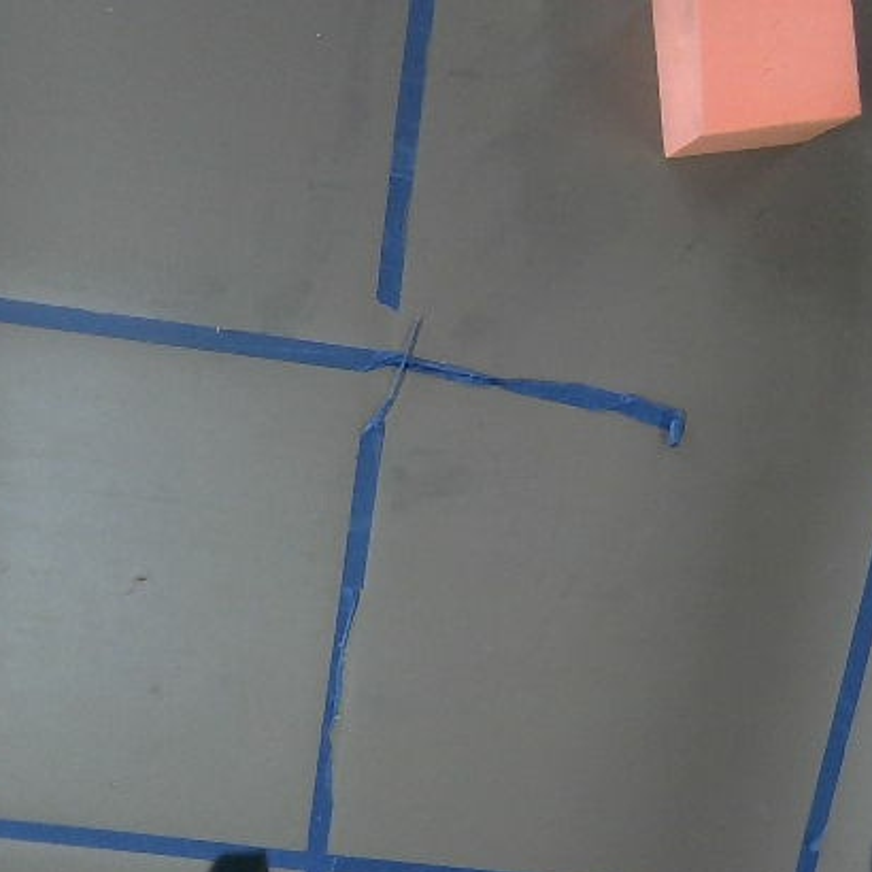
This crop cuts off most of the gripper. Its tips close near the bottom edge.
How far does the orange block near <753, 73> sit from the gripper fingertips (mm)? Answer in JSON.
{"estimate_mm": 297}
